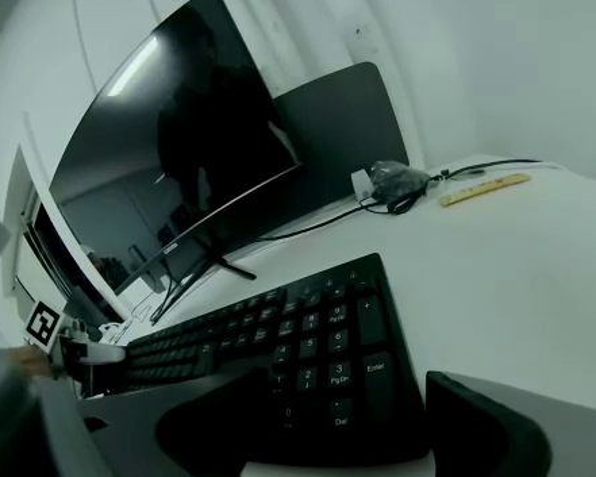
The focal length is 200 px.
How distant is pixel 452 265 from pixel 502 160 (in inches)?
14.69

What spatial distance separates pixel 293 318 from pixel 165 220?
1.264ft

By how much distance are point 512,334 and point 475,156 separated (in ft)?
1.712

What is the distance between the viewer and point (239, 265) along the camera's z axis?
42.9cm

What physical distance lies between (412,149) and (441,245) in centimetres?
33.1

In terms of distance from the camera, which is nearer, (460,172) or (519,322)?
(519,322)

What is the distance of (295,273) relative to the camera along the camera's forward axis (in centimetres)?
27.7

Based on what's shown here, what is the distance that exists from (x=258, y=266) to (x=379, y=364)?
12.32 inches

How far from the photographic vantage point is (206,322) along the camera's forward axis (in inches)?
6.14

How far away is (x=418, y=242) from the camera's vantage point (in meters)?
0.200

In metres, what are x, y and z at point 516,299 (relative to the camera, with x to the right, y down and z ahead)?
(0.143, 0.035, 0.083)

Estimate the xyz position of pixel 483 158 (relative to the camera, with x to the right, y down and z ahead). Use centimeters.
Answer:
(40.2, -20.3, 34.1)

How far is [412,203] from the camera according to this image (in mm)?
277

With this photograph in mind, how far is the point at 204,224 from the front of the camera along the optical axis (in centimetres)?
38.4

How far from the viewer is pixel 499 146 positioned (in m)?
0.303

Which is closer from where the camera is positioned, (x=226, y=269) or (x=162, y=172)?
(x=162, y=172)

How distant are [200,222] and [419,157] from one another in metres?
0.486

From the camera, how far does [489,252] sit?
0.131 metres

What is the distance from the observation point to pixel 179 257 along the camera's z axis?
20.74 inches

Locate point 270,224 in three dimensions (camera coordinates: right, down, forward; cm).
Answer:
(-6.2, -3.1, 48.3)

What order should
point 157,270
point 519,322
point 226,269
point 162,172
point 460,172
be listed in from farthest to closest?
point 157,270
point 226,269
point 162,172
point 460,172
point 519,322

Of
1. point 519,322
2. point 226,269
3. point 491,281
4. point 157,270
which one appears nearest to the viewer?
point 519,322

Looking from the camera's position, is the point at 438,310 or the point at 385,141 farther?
the point at 385,141
